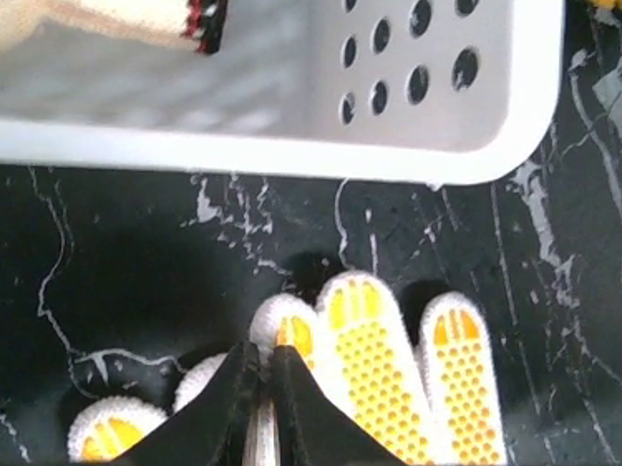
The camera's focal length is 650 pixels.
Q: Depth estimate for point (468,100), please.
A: 0.132m
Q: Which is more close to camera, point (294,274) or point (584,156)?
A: point (294,274)
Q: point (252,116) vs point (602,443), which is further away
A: point (602,443)
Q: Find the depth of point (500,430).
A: 0.207m
